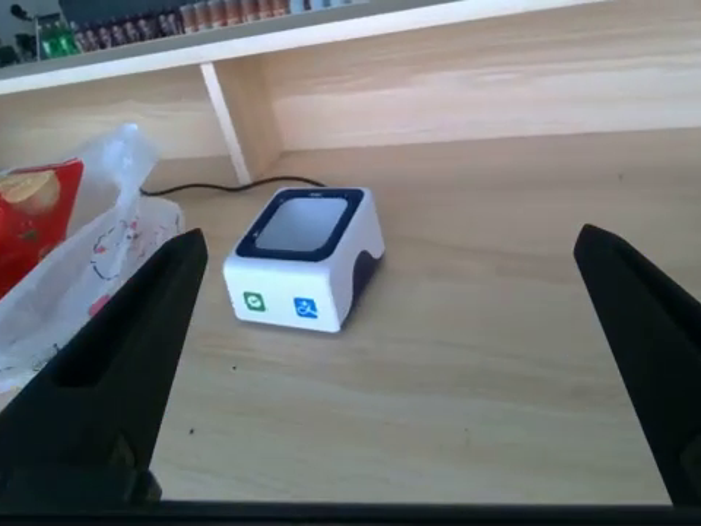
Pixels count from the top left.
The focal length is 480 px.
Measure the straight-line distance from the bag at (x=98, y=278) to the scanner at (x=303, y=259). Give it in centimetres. 18.8 cm
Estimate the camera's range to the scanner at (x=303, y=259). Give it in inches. 14.1 in
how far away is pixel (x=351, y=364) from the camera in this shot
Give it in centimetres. 34.5 cm
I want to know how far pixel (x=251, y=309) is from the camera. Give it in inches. 15.2 in
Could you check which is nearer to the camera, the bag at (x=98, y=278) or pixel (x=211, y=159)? the bag at (x=98, y=278)
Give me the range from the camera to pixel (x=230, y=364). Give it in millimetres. 369 mm
